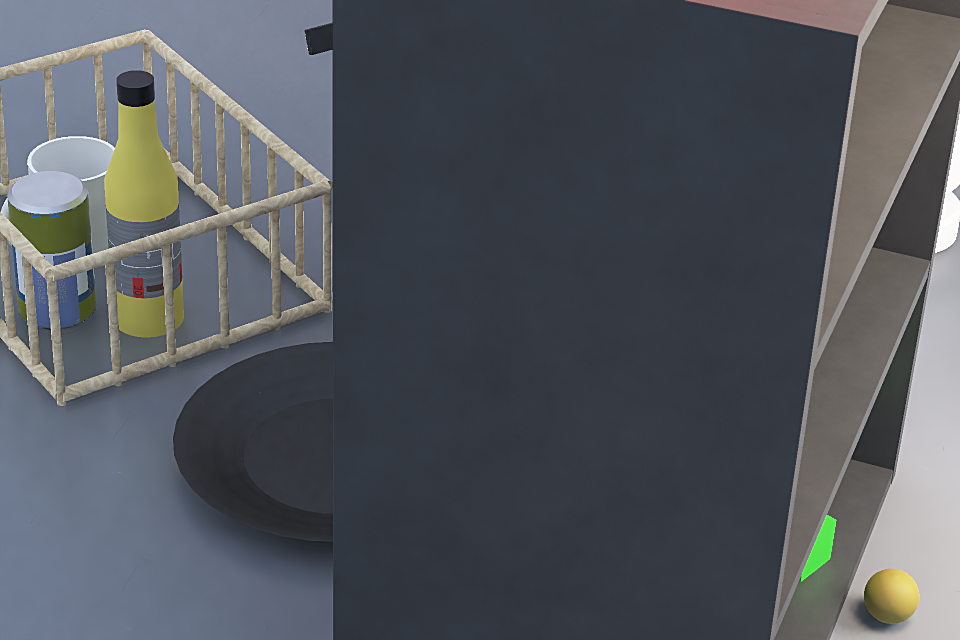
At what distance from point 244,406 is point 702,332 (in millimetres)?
676

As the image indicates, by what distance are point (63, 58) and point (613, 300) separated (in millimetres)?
960

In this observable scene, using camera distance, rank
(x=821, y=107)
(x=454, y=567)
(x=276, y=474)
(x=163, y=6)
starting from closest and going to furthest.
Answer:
(x=821, y=107), (x=454, y=567), (x=276, y=474), (x=163, y=6)

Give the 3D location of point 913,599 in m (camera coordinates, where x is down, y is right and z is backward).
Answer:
(0.201, 0.312, -1.620)

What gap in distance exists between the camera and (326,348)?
1864 millimetres

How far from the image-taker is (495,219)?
1226 mm

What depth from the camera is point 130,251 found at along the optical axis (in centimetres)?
178.1

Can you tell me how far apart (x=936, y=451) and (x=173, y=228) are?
2.100ft

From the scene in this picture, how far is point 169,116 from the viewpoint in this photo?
2.091 m

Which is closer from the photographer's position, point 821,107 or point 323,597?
point 821,107

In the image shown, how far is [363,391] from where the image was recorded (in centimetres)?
132.7

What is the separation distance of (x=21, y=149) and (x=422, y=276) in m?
0.987

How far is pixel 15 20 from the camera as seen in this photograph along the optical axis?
237.3 cm

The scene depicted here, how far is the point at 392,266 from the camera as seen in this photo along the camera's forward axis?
1.270 m

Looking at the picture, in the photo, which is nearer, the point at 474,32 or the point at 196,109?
the point at 474,32

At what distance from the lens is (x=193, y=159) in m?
2.075

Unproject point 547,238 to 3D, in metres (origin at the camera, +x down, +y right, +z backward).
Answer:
(-0.044, 0.037, -1.220)
